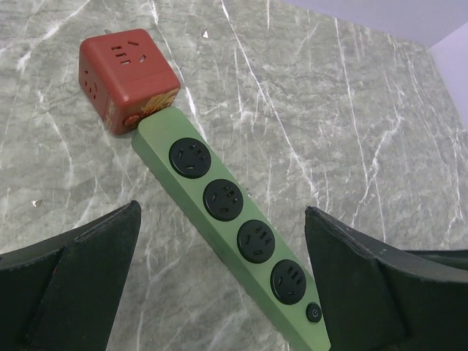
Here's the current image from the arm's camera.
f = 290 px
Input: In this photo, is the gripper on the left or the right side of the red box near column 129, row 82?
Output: right
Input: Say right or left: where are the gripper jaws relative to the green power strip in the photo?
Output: right
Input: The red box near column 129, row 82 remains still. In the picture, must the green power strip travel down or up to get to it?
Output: up
